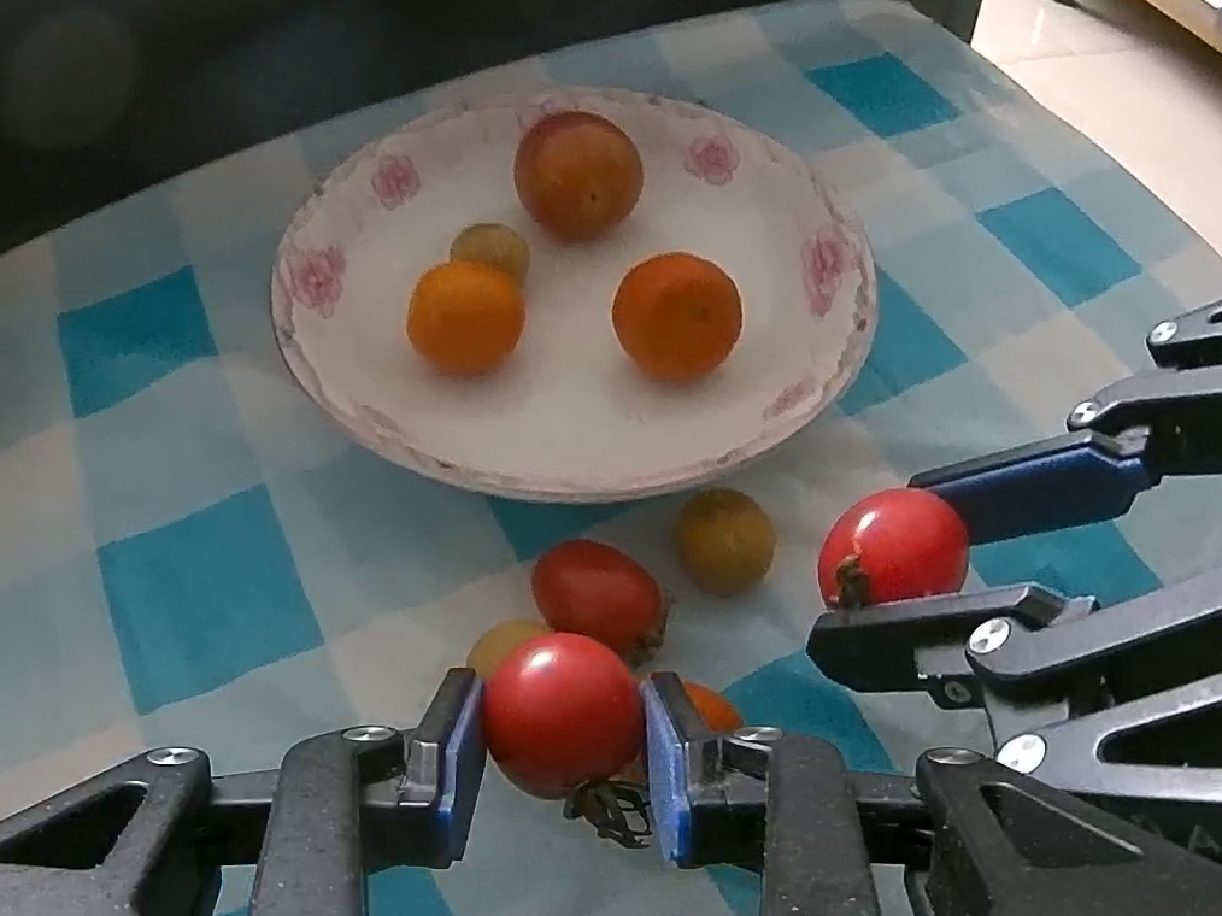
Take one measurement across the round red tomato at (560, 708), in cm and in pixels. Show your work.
Physical size ≈ 2.5 cm
Opposite edges: (534, 637), (588, 782)
Apparent size = sqrt((588 - 534)^2 + (782 - 637)^2) = 155 px
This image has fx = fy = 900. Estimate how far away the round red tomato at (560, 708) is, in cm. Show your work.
Depth = focal length * physical size / apparent size = 900 * 2.5 / 155 = 14.5 cm
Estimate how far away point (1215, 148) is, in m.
0.902
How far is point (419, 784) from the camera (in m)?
0.106
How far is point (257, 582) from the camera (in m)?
0.234
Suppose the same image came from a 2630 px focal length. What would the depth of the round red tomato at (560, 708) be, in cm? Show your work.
Depth = focal length * physical size / apparent size = 2630 * 2.5 / 155 = 42.4 cm
